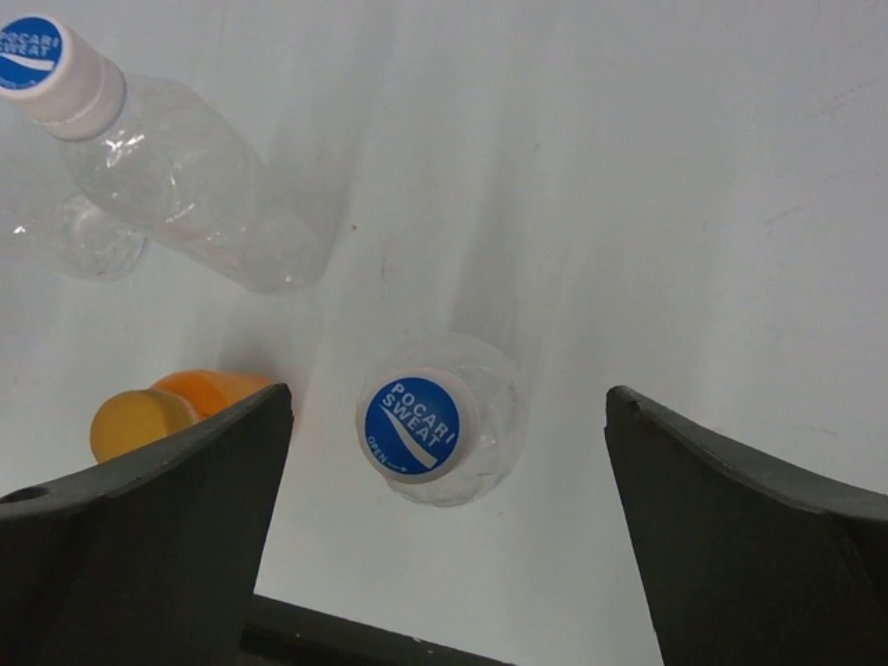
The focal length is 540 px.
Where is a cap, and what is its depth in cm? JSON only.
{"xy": [57, 77], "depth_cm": 16.1}
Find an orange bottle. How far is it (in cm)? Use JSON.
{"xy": [133, 419], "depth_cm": 24.3}
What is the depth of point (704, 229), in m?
0.343
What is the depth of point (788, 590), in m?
0.068
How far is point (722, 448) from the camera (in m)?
0.097
